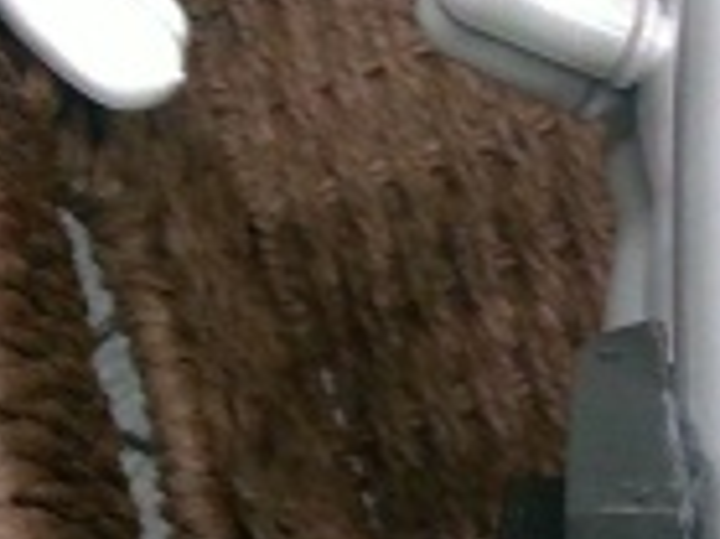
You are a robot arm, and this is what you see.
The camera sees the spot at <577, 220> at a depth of 8.6 in.
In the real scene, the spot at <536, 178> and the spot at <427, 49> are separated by 1.5 in, point to point.
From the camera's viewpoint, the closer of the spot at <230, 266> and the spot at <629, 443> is the spot at <629, 443>.
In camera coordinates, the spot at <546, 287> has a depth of 8.5 in.
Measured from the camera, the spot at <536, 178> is 8.8 in away.
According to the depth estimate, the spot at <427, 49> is 9.5 in from the camera.
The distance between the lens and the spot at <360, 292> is 8.8 in.
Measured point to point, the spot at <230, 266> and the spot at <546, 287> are 2.3 in apart.
